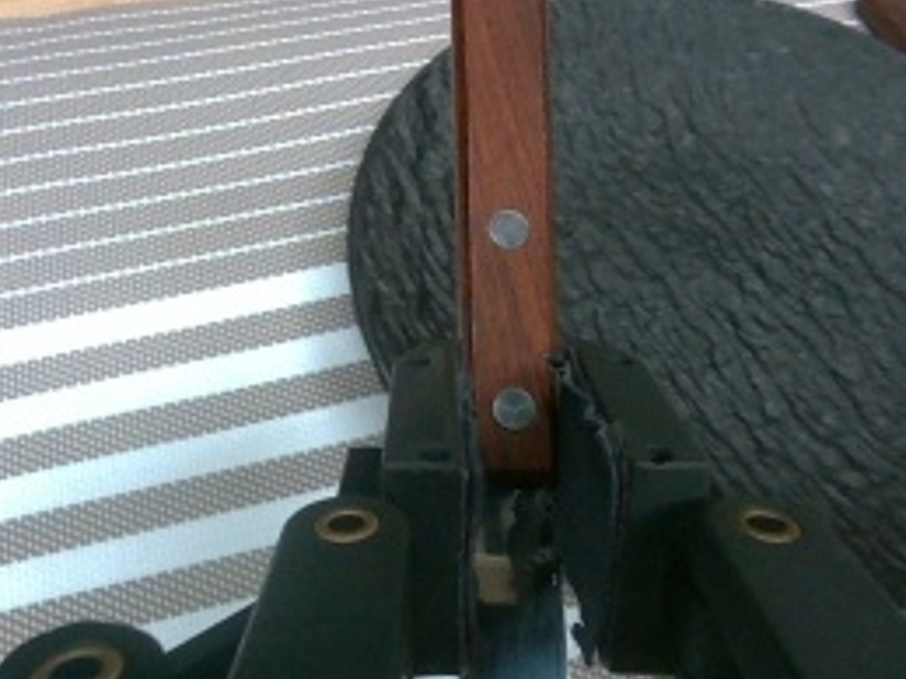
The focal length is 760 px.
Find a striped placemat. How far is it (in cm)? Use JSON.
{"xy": [145, 393], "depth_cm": 20.5}
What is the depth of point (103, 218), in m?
0.23
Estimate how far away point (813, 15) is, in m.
0.25
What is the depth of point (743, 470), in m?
0.19
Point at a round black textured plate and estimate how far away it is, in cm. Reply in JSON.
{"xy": [823, 250], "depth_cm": 22.6}
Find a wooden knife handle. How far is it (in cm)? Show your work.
Position in the image: (508, 50)
Edges: (460, 224), (551, 222)
Span in pixels = sqrt((551 - 460)**2 + (224 - 222)**2) = 91 px
Actual span ~ 1.1 cm
Depth = focal length * actual span / span in pixels = 760 * 1.1 / 91 = 9.2 cm
